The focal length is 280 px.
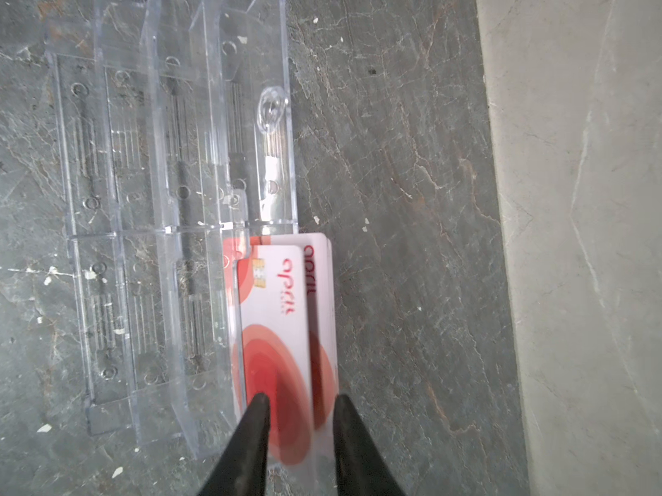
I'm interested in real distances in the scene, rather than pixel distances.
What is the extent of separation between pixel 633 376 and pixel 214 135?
490 millimetres

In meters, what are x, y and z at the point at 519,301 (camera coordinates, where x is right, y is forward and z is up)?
(0.255, 0.412, -0.069)

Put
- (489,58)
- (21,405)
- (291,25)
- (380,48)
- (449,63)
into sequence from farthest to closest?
(489,58) → (449,63) → (380,48) → (291,25) → (21,405)

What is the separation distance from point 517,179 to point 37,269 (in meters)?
0.478

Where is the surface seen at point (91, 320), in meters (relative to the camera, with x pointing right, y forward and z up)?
(-0.146, 0.155, -0.041)

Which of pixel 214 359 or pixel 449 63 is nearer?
pixel 214 359

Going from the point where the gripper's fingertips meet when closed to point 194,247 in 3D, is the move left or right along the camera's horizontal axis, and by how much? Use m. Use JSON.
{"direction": "left", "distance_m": 0.085}

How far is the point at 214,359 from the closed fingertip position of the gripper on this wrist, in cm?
12.8

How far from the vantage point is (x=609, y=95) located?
30.3 centimetres

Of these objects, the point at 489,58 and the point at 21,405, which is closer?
the point at 21,405

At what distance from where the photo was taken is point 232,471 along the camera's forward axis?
0.197 ft

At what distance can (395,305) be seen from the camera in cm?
28.7

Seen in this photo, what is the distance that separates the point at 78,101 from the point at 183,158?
0.202ft

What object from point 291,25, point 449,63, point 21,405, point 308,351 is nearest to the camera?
point 308,351

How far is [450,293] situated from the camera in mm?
331

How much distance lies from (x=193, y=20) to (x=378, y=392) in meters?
0.325

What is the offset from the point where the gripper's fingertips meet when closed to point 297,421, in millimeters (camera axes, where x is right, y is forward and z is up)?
(-3, 18, -16)

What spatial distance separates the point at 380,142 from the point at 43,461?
12.76 inches

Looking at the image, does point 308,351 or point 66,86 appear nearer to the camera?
point 308,351

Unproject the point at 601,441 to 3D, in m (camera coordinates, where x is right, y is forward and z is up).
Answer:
(0.336, 0.387, -0.227)

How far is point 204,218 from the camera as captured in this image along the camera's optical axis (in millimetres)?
188

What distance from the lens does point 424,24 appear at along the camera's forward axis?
0.968 feet

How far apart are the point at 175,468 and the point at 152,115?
225mm

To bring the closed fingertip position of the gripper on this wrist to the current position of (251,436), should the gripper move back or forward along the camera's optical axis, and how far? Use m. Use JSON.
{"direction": "back", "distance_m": 0.023}

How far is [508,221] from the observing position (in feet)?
1.293

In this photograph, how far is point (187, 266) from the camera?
7.20 inches

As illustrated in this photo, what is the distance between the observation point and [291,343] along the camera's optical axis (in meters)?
0.114
